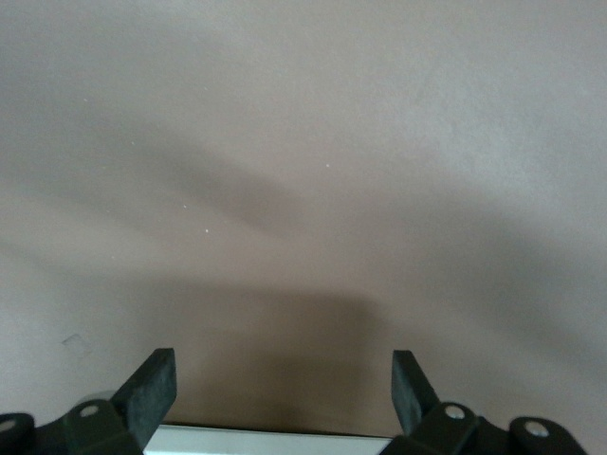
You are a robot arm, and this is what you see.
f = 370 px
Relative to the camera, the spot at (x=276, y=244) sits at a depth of 30.1 cm.
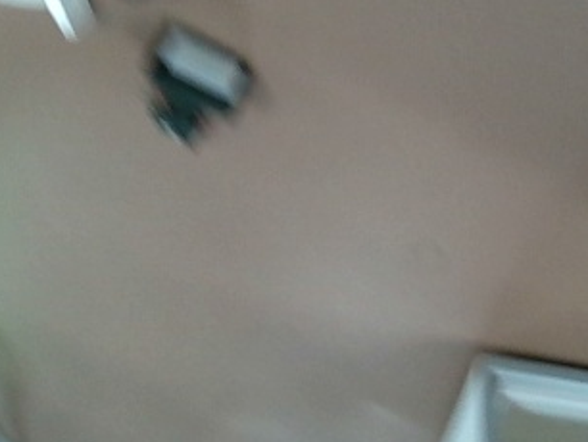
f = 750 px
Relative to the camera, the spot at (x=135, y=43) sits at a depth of 41.2 cm.
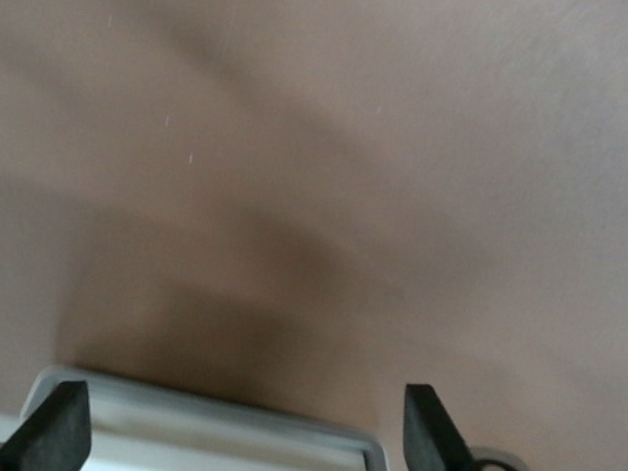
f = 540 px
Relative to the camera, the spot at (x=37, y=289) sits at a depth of 36.7 cm.
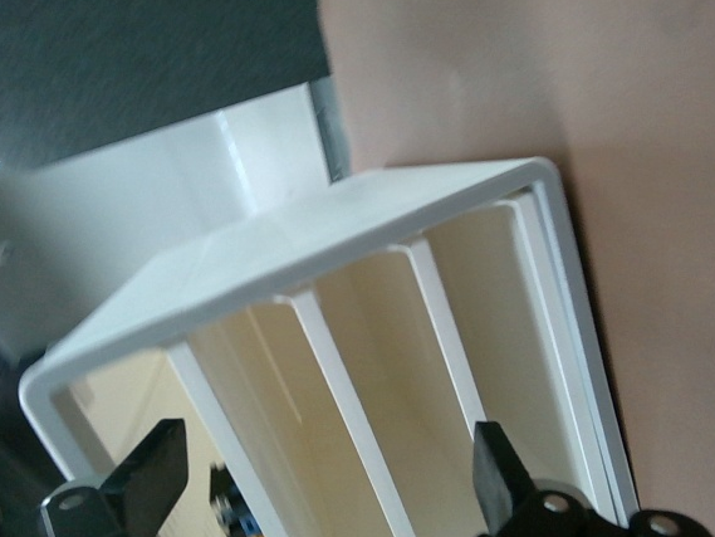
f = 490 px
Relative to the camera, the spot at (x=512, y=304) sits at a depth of 34.0 cm.
